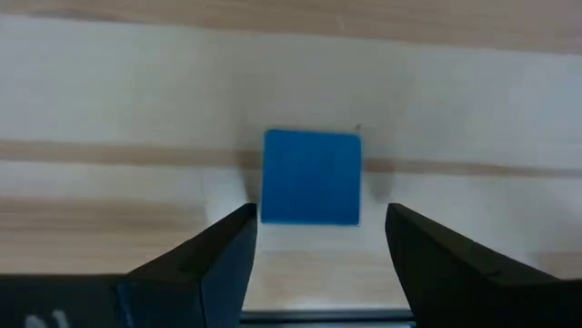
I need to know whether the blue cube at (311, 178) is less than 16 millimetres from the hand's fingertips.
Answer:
no
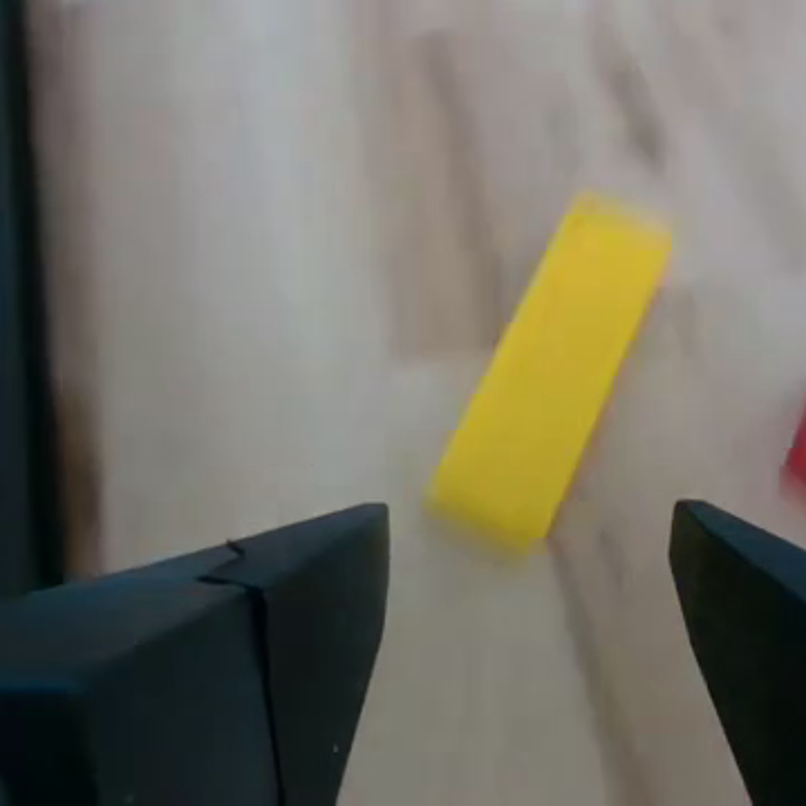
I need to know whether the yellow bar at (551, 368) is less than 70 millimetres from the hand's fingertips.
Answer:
yes
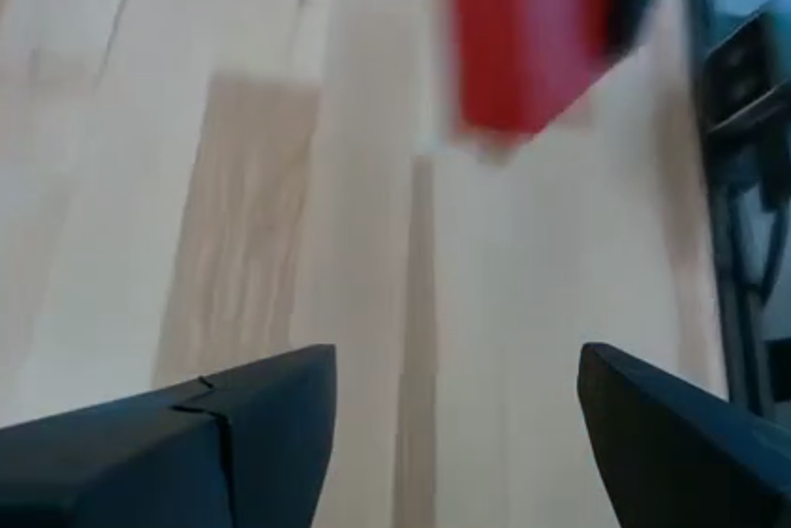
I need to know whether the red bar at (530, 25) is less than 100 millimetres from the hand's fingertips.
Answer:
yes
